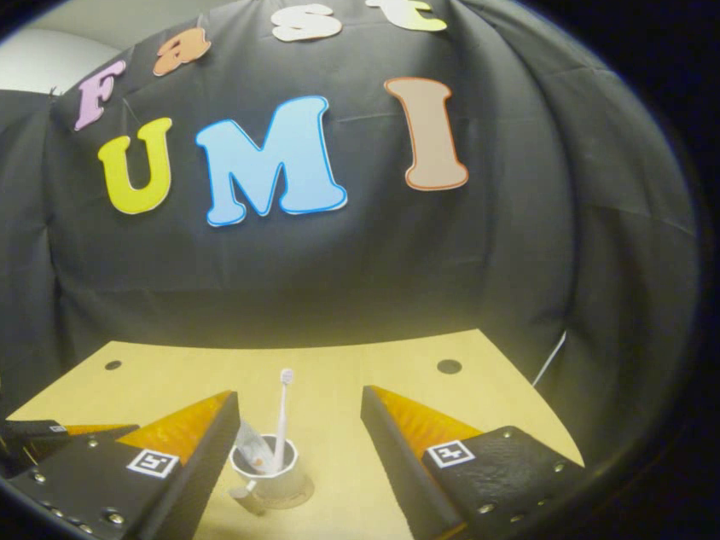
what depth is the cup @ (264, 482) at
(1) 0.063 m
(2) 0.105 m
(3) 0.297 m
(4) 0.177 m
4
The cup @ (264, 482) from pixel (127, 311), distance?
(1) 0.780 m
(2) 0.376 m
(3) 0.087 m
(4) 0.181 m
1
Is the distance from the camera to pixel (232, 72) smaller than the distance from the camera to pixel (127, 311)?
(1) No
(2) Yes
2
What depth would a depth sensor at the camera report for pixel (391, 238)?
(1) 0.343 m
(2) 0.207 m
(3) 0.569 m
3
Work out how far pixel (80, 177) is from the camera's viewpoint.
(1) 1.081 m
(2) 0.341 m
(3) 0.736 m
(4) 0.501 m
4
